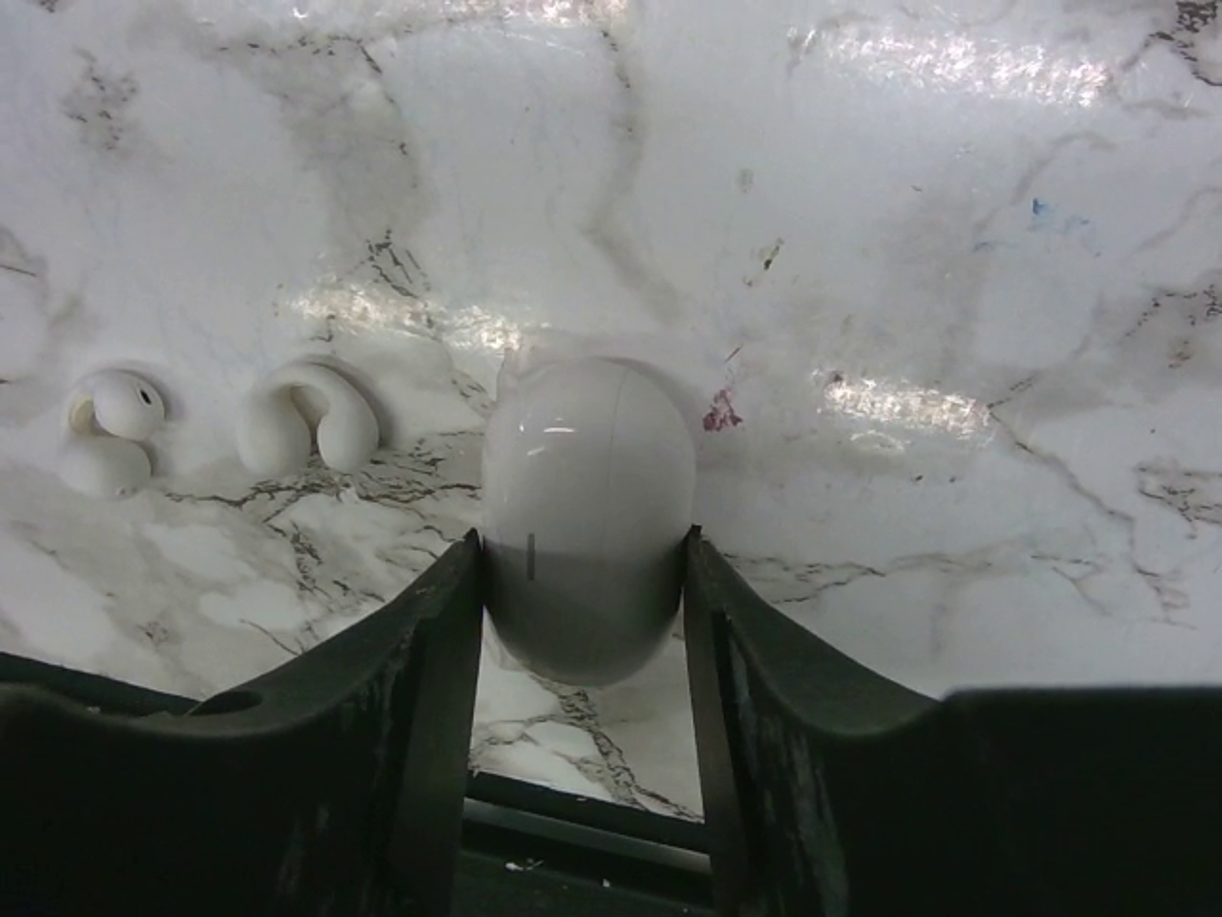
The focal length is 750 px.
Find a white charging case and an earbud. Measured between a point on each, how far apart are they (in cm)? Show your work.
White charging case: at (587, 447), depth ≈ 13.3 cm
Earbud: at (273, 430), depth ≈ 14.9 cm
Offset across the image ≈ 6.3 cm
Depth offset = 14.9 - 13.3 = 1.6 cm
Total distance = √(offset across the image² + depth offset²) = √(6.3² + 1.6²) = 6.5 cm
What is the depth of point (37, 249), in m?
0.151
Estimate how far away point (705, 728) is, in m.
0.124
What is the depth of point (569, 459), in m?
0.133
